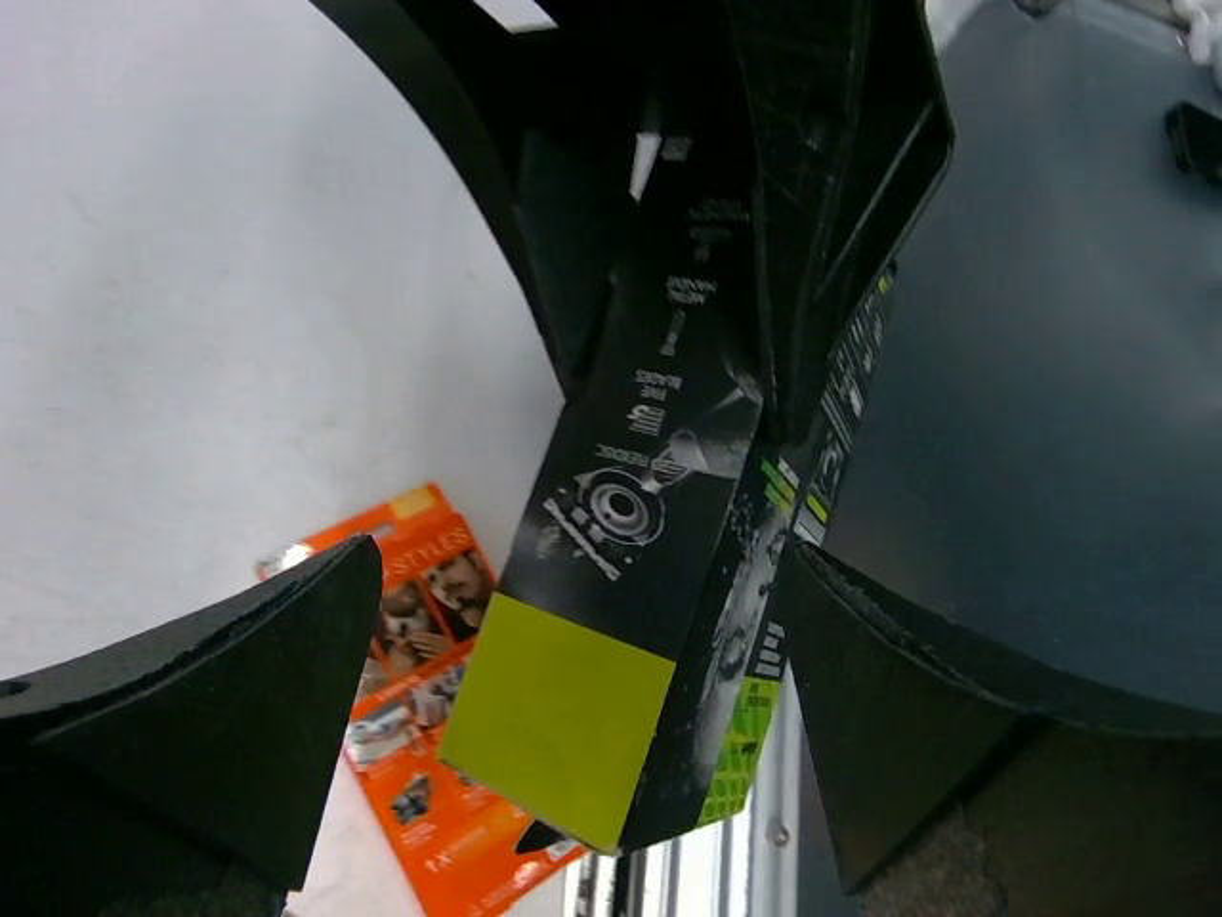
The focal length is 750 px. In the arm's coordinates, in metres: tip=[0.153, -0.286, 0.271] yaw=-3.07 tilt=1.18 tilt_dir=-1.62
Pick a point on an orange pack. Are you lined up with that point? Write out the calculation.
Orange pack: pixel (472, 851)
Where the gripper would land if lowered vertically: (541, 579)
Gap right in the image ≈ 0.008 m (measured parallel to the ground, though from here the point appears left of the landing spot)
Gap up in the image ≈ -0.102 m
Image right, in the arm's axes = (cos(yaw), sin(yaw)) = (cos(-3.07), sin(-3.07)) = (-0.997, -0.072)
Image up, in the arm's axes = (-sin(yaw), cos(yaw)) = (0.072, -0.997)
Move = gap right × image right + gap up × image up = 0.008 × (-0.997, -0.072) + (-0.102) × (0.072, -0.997) = (-0.015, 0.101) m
Target = tip + move = (0.153, -0.286) + (-0.015, 0.101) = (0.138, -0.185) m
Length of the move = √((-0.015)² + 0.101²) = 0.102 m
Lined up (within 0.02 m)? 0.102 ≥ 0.02, so no
